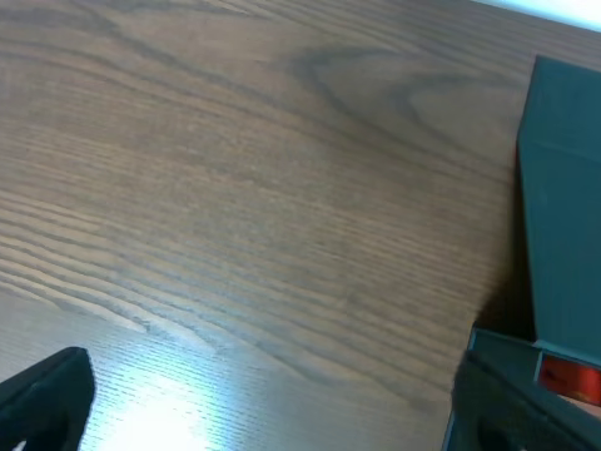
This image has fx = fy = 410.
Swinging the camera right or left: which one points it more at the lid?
Right
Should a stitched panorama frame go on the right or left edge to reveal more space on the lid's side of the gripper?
Right
